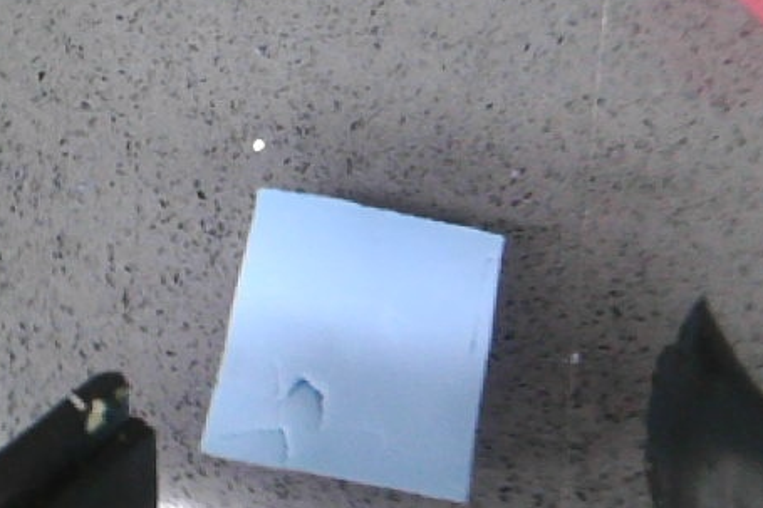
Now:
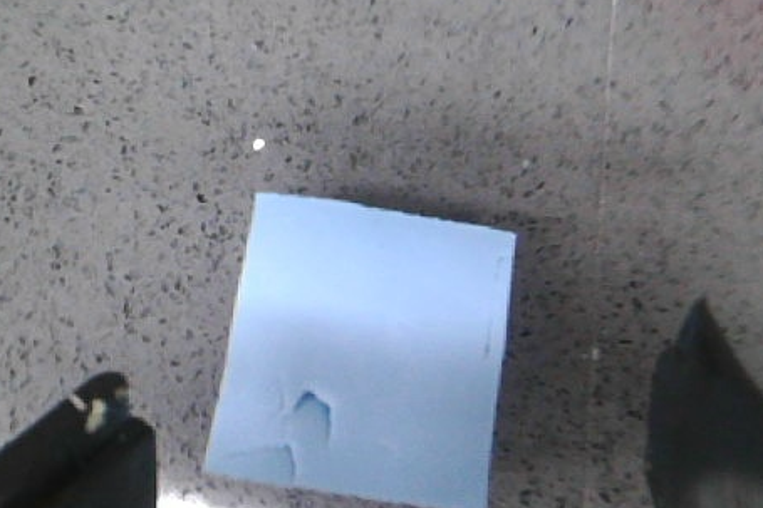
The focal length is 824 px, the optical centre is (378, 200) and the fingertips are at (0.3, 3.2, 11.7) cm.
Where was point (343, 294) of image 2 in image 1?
[338, 287]
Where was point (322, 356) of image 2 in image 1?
[316, 345]
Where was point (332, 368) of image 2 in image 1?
[325, 357]
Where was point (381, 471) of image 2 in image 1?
[370, 457]
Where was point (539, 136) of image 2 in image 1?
[528, 148]
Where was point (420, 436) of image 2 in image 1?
[407, 425]
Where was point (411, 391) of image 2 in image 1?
[400, 382]
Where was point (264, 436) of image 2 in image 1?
[258, 420]
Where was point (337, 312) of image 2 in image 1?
[332, 305]
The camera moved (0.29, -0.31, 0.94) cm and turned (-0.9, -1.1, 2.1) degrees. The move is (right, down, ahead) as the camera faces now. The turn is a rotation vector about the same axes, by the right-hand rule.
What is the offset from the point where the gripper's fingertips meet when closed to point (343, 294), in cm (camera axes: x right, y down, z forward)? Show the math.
Match in image 1: (338, 287)
Lens distortion: small
Without the rotation = (338, 287) rotated by (0.9, 1.1, -2.1) degrees = (357, 275)
Parallax in y = 275 - 294 = -19 px
Pixels from centre = 275 - 200 = 75 px
Depth = (focal length · move down - pixels from centre · move ahead) / parallax = (824 · (-0.31) - 75 · 0.94) / (-19) = (-255.44 - 70.5) / (-19) = -325.94 / (-19) = 17.2 cm
Right of the camera = (x - centre x) · depth / focal length = (343 - 378) · 17.2 / 824 = -0.7 cm
Down from the camera = (y - centre y) · depth / focal length = (294 - 200) · 17.2 / 824 = 2.0 cm
Offset = (right, down, depth) - fingertips = (-0.7, 2.0, 17.2) - (0.3, 3.2, 11.7) = (-1.0, -1.2, 5.5) cm
Between the fingers? no
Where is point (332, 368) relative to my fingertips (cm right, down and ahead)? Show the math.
Match in image 1: (325, 357)
Lens distortion: small
Without the rotation = (325, 357) rotated by (0.9, 1.1, -2.1) degrees = (347, 345)
Parallax in y = 345 - 368 = -23 px
Pixels from centre = 345 - 200 = 145 px
Depth = (focal length · move down - pixels from centre · move ahead) / parallax = (824 · (-0.31) - 145 · 0.94) / (-23) = (-255.44 - 136.3) / (-23) = -391.74 / (-23) = 17.0 cm
Right of the camera = (x - centre x) · depth / focal length = (332 - 378) · 17.0 / 824 = -0.9 cm
Down from the camera = (y - centre y) · depth / focal length = (368 - 200) · 17.0 / 824 = 3.5 cm
Offset = (right, down, depth) - fingertips = (-0.9, 3.5, 17.0) - (0.3, 3.2, 11.7) = (-1.2, 0.3, 5.3) cm
Between the fingers? no
